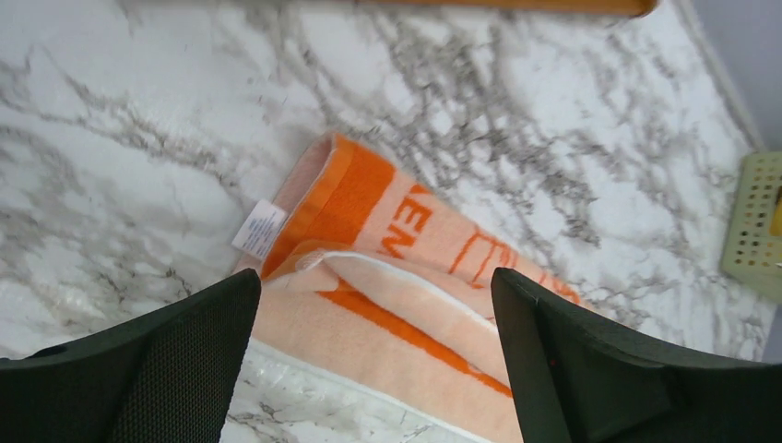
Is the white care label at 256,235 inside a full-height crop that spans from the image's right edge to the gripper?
no
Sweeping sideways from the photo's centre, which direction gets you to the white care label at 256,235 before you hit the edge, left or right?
left
